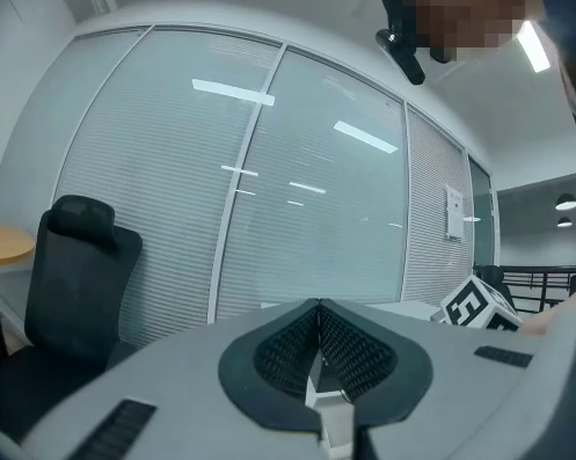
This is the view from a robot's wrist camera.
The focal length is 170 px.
### I'm trying to tell which is farther from the camera, the point at [392, 227] or the point at [227, 256].
The point at [392, 227]

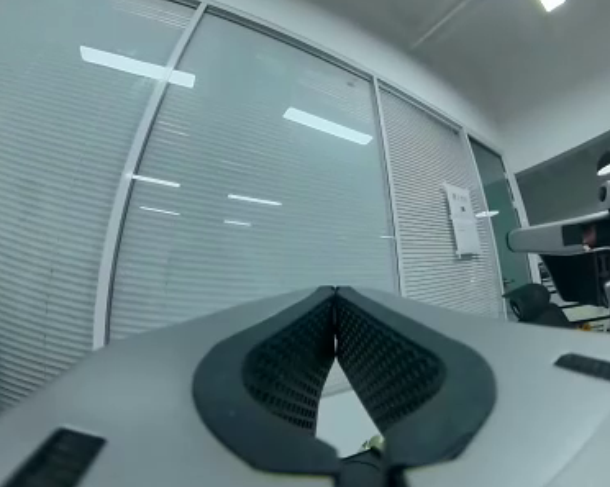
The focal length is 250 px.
### I'm trying to tell which is farther from the camera, the point at [455, 279] or the point at [381, 258].
The point at [455, 279]

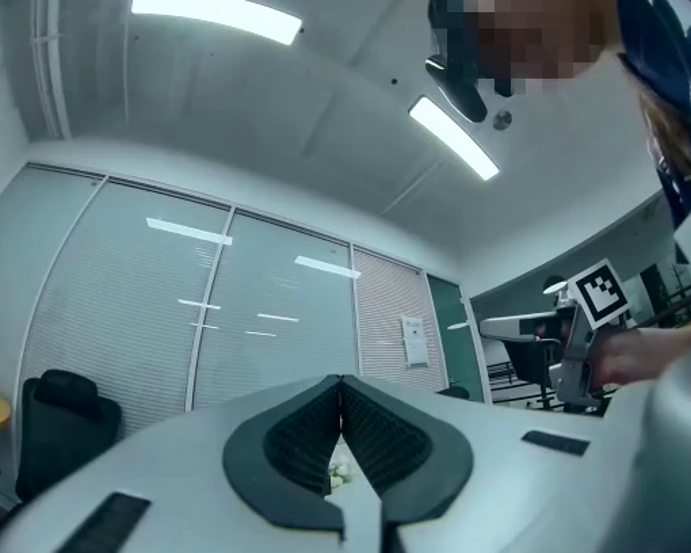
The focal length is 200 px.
### I'm trying to tell which is farther from the camera, the point at [434, 301] or the point at [225, 186].
The point at [434, 301]

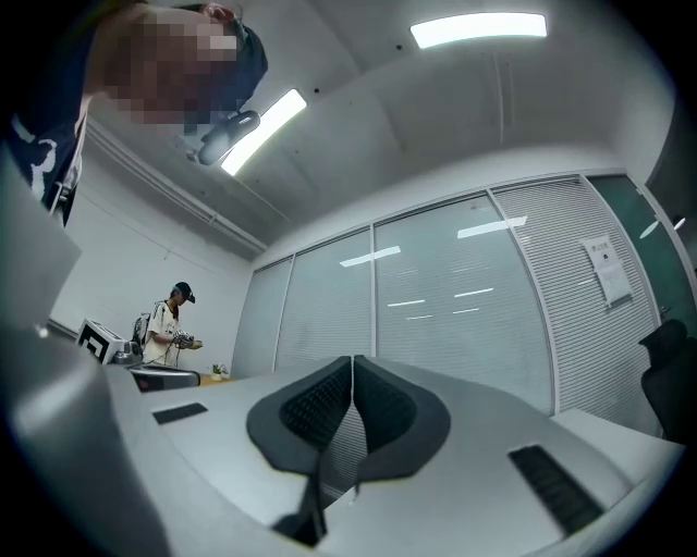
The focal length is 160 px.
### I'm trying to tell which is farther from the camera, the point at [307, 293] or the point at [318, 175].
The point at [318, 175]

